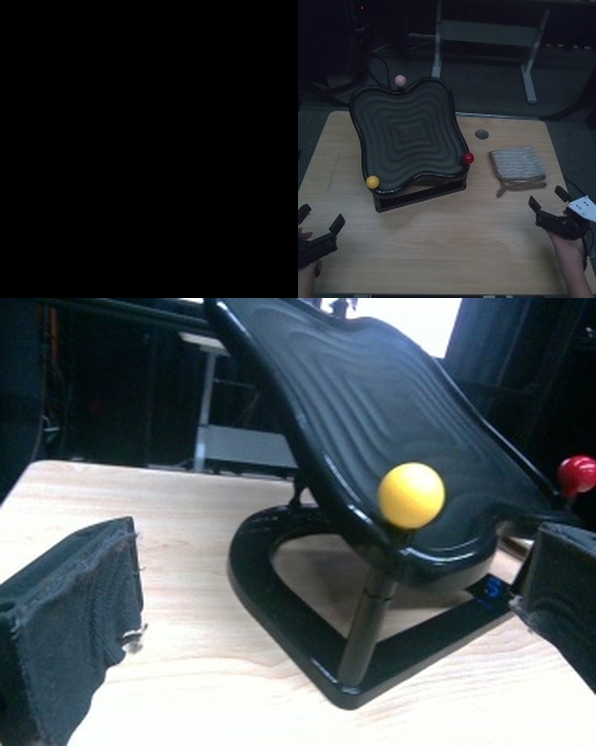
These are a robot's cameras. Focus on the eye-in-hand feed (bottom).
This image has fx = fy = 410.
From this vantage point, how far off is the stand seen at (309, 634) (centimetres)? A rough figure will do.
It's 28 centimetres away.

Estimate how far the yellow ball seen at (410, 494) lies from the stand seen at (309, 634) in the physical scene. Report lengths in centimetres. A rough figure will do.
That's roughly 14 centimetres.

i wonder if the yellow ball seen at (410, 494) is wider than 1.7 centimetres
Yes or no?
Yes.

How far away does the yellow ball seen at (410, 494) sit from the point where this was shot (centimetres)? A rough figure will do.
Somewhere near 19 centimetres.

